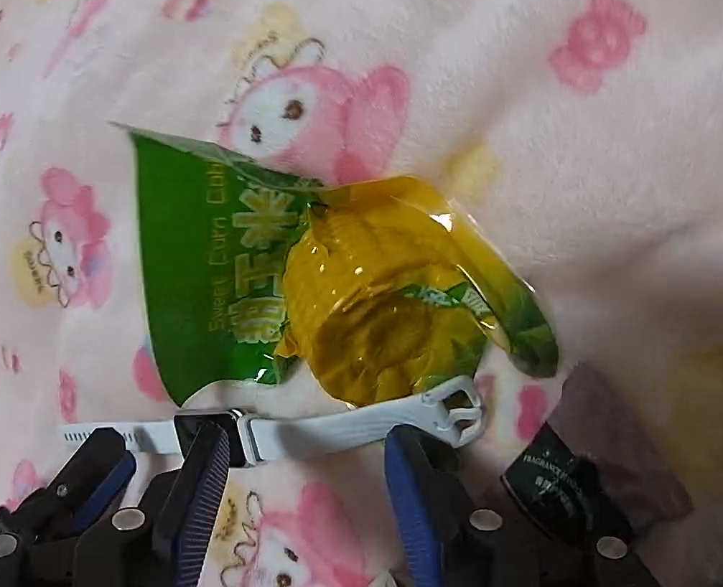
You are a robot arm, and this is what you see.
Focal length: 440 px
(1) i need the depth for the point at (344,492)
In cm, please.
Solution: approximately 12.8 centimetres
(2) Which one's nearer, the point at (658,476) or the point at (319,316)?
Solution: the point at (658,476)
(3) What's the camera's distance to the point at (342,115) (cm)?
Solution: approximately 12.7 centimetres
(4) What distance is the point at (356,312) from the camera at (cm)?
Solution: approximately 11.1 centimetres
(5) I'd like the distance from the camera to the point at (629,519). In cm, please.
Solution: approximately 7.6 centimetres
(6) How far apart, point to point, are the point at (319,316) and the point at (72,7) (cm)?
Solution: approximately 30.7 centimetres
